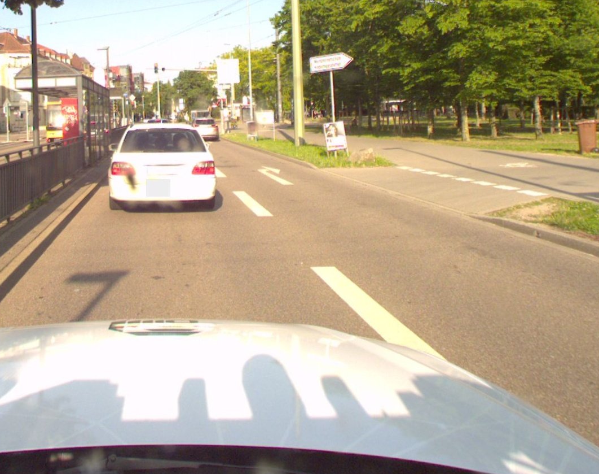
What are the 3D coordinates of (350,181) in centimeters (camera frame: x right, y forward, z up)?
(111, 1409, 135)

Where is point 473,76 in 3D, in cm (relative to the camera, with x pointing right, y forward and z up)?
(605, 2152, 577)

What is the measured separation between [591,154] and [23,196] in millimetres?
14750

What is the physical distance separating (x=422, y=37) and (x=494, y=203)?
17.7 m

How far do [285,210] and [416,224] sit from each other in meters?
2.02

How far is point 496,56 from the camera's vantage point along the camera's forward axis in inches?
831

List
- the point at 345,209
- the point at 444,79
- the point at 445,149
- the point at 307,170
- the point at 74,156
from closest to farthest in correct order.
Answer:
the point at 345,209, the point at 74,156, the point at 307,170, the point at 445,149, the point at 444,79

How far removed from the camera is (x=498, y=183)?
12440 millimetres

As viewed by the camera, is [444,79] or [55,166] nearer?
[55,166]

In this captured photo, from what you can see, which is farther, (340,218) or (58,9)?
(340,218)

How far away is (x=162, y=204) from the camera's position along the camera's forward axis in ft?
31.9

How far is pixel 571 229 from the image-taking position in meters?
8.12

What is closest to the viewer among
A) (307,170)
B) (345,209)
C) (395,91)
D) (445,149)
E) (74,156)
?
(345,209)

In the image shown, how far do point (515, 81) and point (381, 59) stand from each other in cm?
626

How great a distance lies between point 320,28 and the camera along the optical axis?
38.4m

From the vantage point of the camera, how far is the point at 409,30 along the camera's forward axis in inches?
843

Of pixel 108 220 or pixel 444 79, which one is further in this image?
pixel 444 79

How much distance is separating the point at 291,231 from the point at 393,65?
20.7 m

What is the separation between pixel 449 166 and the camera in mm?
15742

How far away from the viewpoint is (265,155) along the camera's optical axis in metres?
23.7

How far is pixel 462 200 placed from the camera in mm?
10826

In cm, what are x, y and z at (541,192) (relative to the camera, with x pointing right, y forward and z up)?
(396, 1104, 86)

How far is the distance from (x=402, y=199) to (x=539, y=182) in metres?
2.93
